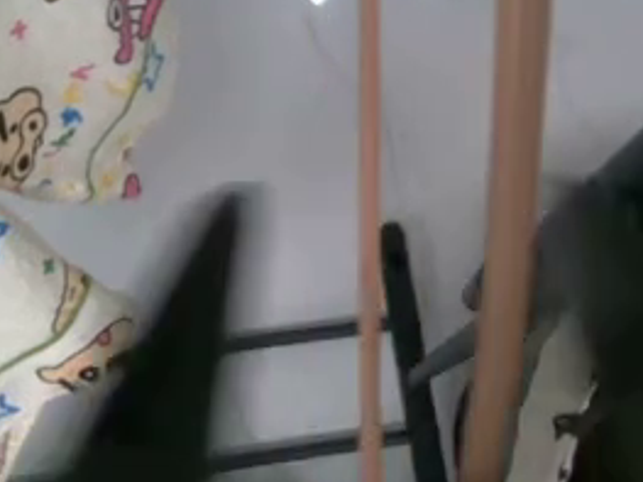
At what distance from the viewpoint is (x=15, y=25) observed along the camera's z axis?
0.933 feet

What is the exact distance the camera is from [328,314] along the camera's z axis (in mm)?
1049

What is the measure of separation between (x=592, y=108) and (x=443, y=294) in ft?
1.192

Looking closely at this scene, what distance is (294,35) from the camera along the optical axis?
44.81 inches

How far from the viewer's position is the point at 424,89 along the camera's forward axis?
3.724 ft

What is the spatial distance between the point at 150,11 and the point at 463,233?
79.5 cm

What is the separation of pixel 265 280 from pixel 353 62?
13.38 inches

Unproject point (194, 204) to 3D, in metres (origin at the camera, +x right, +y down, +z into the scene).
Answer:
(-0.173, -0.051, 1.076)

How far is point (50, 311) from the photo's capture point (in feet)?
1.156

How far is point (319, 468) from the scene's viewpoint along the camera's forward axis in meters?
1.006

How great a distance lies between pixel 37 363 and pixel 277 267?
699 mm

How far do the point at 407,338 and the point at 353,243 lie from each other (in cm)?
14.7

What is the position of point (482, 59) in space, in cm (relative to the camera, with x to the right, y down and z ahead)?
(23.7, -26.7, 114.8)

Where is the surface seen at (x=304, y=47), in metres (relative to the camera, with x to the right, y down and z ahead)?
(-0.025, -0.281, 1.136)

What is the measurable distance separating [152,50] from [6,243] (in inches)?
4.45

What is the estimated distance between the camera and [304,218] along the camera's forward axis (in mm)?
1081

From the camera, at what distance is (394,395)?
40.20 inches

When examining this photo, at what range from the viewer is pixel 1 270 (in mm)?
323
